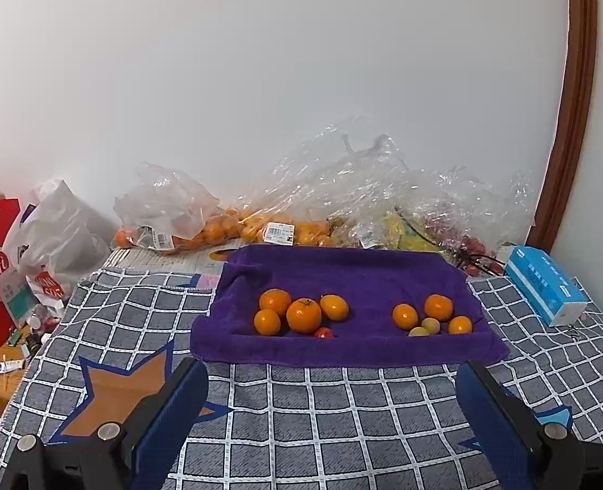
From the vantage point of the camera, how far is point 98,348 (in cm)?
34.1

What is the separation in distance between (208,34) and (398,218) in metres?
0.496

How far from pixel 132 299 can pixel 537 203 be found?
894 mm

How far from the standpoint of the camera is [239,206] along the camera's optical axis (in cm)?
61.3

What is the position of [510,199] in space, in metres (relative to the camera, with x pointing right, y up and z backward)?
(0.434, 0.103, -0.588)

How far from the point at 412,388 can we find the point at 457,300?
17.4cm

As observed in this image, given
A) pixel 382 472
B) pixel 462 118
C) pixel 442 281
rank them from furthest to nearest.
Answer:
pixel 462 118 → pixel 442 281 → pixel 382 472

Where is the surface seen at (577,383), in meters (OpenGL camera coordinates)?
(0.370, -0.181, -0.299)

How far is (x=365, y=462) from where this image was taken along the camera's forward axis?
24.3 centimetres

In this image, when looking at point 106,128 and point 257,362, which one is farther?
point 106,128

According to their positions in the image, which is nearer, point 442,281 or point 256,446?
point 256,446

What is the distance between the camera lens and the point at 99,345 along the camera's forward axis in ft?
1.133

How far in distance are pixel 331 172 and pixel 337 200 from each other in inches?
2.07

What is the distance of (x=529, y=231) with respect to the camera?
71.9 cm

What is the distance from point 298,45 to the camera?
52.4 centimetres

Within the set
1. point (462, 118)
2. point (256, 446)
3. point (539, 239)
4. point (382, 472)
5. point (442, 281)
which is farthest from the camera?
point (539, 239)

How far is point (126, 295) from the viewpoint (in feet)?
1.375

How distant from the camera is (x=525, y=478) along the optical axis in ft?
0.161

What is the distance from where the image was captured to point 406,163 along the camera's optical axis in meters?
0.632

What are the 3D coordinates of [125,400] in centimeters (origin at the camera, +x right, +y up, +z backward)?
(-19.0, -15.7, -28.4)

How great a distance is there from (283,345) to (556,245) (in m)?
0.739

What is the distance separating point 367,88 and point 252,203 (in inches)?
11.99

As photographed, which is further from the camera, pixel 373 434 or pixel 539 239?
pixel 539 239
